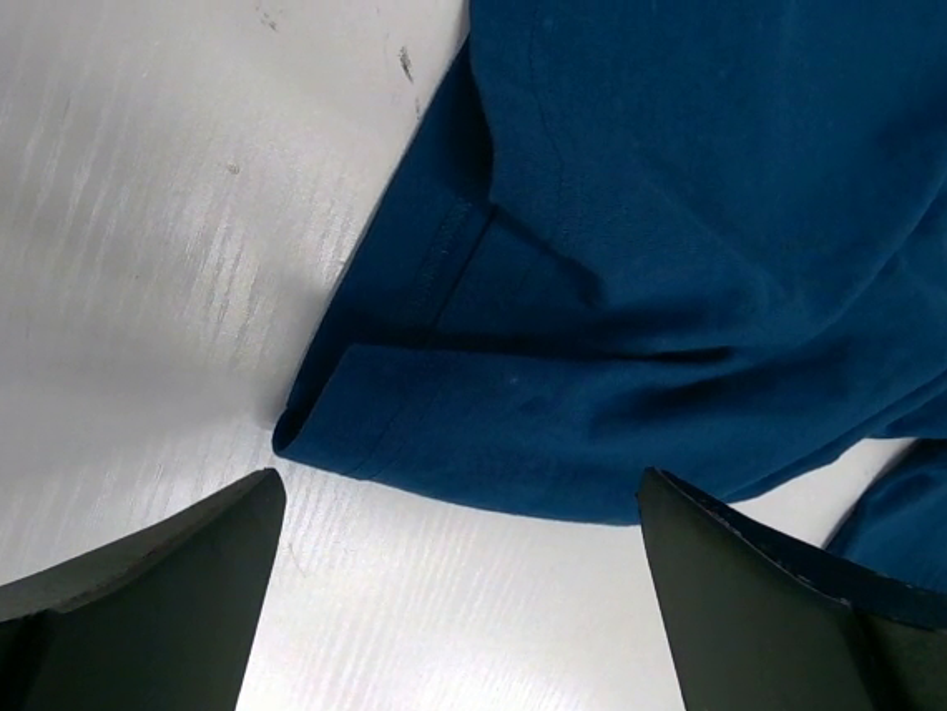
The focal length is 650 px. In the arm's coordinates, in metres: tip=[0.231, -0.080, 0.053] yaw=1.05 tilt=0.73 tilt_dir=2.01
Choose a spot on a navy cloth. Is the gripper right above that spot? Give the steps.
Navy cloth: pixel (663, 240)
Going straight down, the gripper lands at: (407, 442)
Error right in the picture ≈ 0.074 m
Error up in the picture ≈ 0.052 m
Picture right, in the arm's axes = (cos(yaw), sin(yaw)) = (cos(1.05), sin(1.05)) = (0.498, 0.867)
Picture up, in the arm's axes = (-sin(yaw), cos(yaw)) = (-0.867, 0.498)
Move = error right × picture right + error up × picture up = 0.074 × (0.498, 0.867) + 0.052 × (-0.867, 0.498) = (-0.008, 0.090) m
Target = tip + move = (0.231, -0.080) + (-0.008, 0.090) = (0.223, 0.010) m
Distance to move = √((-0.008)² + 0.090²) = 0.090 m
Lined up (within 0.02 m)? 0.090 ≥ 0.02, so no
